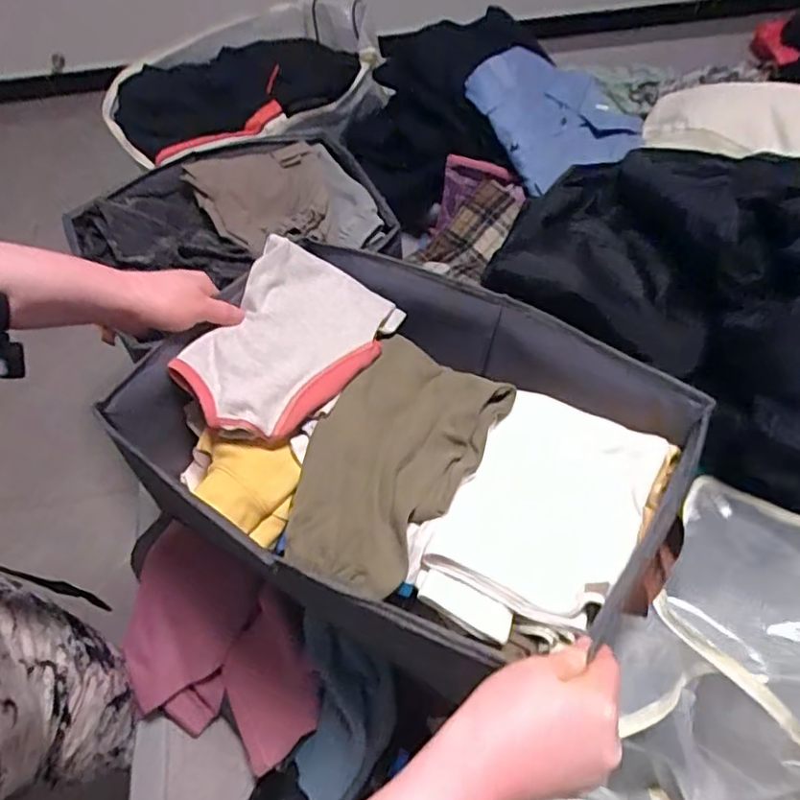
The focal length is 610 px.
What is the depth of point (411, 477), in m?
0.54
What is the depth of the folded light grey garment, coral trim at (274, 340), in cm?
60.2
